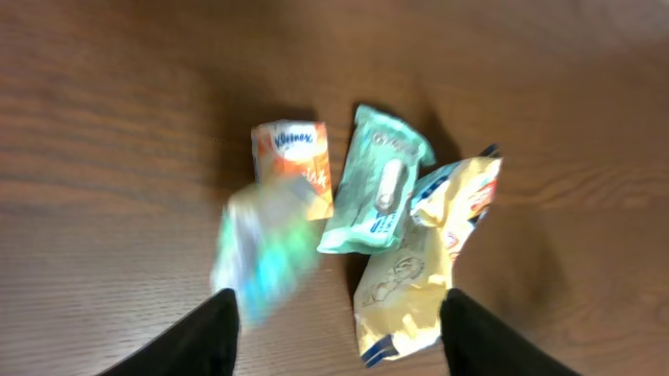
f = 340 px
relative to the snack bag seen at <289, 141>, is the mint-green packet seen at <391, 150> left or right in the picture?
right
Would a 100 mm advance along the gripper axis move the fingertips beyond the level of the snack bag seen at <289, 141>? Answer yes or no.
no
Would the fingertips end up beyond the mint-green packet if the gripper moved forward exactly 100 mm? Answer yes or no.
no
